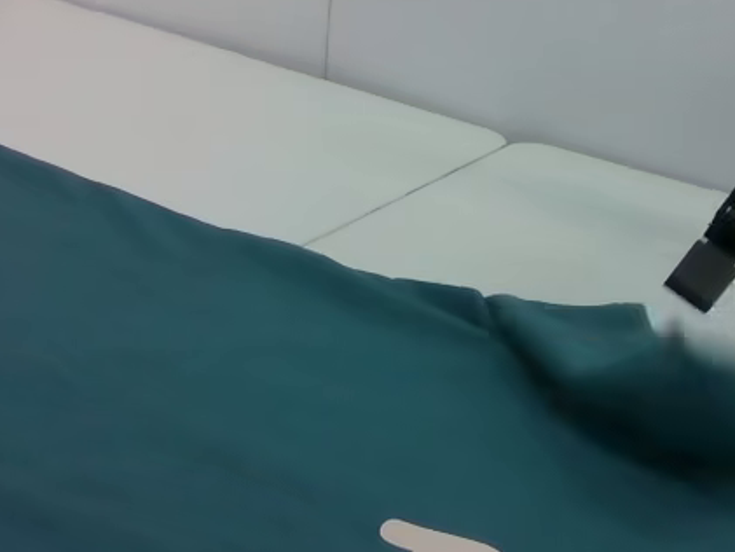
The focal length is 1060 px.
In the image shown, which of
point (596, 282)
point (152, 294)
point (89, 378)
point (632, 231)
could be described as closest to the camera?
point (89, 378)

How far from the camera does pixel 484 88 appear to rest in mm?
871

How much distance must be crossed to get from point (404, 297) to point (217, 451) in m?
0.159

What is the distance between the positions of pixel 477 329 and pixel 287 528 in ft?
0.568

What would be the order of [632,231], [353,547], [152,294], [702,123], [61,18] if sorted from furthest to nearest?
[61,18], [702,123], [632,231], [152,294], [353,547]

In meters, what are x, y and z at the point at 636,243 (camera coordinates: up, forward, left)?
(0.021, 0.680, -0.173)

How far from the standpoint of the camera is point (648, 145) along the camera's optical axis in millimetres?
814

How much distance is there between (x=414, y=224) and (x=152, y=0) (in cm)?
47.7

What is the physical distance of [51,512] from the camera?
37.8cm

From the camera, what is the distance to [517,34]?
33.15 inches

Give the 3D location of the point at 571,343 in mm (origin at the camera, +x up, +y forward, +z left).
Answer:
(-33, 514, -100)

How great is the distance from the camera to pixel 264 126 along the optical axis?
811 millimetres

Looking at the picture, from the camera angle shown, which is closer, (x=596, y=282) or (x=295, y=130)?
(x=596, y=282)

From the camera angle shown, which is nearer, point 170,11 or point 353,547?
point 353,547

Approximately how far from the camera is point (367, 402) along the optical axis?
0.463 meters

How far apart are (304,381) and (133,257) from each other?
14.4cm

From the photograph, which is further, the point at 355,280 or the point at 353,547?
the point at 355,280

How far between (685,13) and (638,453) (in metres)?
0.435

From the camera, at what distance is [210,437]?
42.9 cm

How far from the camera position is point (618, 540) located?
1.289 ft

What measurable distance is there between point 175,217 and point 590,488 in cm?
30.2

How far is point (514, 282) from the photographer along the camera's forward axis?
1.987 ft

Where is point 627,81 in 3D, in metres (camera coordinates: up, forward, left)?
(0.148, 0.807, -0.197)
